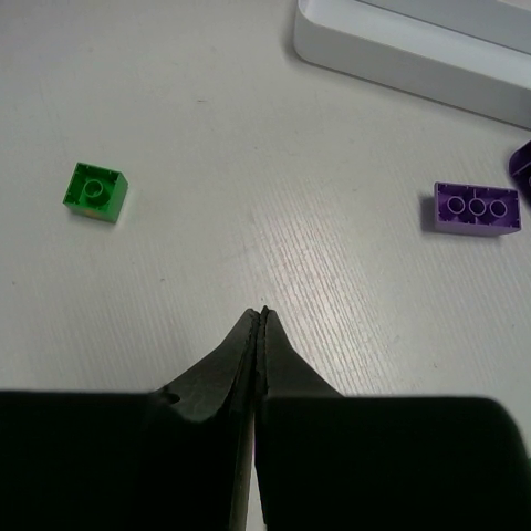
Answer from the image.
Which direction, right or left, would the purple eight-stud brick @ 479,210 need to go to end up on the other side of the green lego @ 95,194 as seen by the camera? left
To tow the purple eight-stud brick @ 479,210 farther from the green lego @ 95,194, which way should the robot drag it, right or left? right
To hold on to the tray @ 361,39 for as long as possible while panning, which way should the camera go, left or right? right
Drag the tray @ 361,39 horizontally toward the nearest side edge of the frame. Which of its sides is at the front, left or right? right
